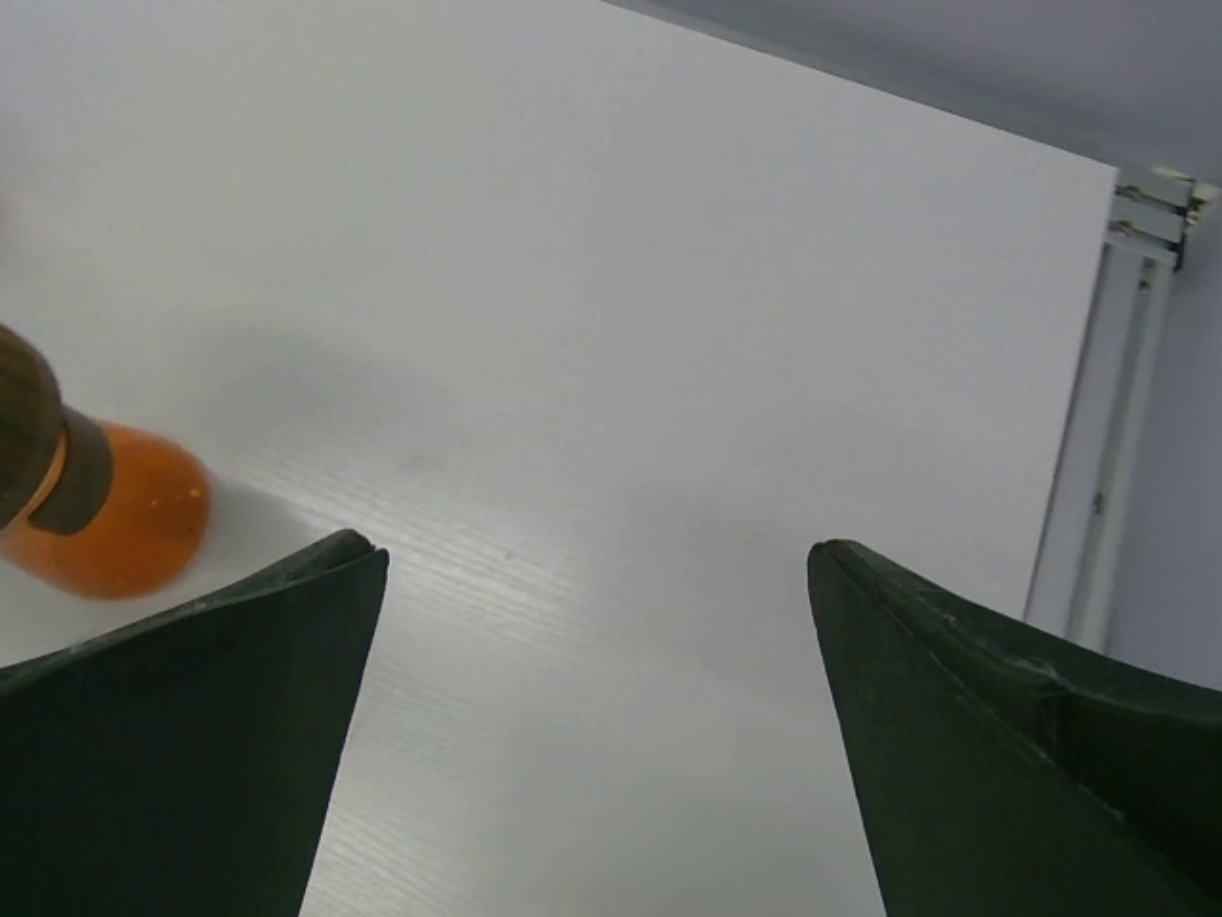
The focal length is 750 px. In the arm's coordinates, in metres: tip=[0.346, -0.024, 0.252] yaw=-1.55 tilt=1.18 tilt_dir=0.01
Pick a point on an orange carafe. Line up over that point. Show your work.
Orange carafe: pixel (104, 501)
Going straight down, the gripper lands at: (588, 637)
Gap right in the image ≈ -0.211 m
Gap up in the image ≈ 0.049 m
Image right, in the arm's axes = (cos(yaw), sin(yaw)) = (cos(-1.55), sin(-1.55)) = (0.021, -1.000)
Image up, in the arm's axes = (-sin(yaw), cos(yaw)) = (1.000, 0.021)
Move = gap right × image right + gap up × image up = -0.211 × (0.021, -1.000) + 0.049 × (1.000, 0.021) = (0.045, 0.212) m
New position = tip + move = (0.346, -0.024) + (0.045, 0.212) = (0.391, 0.188) m
Length of the move = √(0.045² + 0.212²) = 0.217 m
Lined up before moving (within 0.02 m)? 0.217 ≥ 0.02, so no
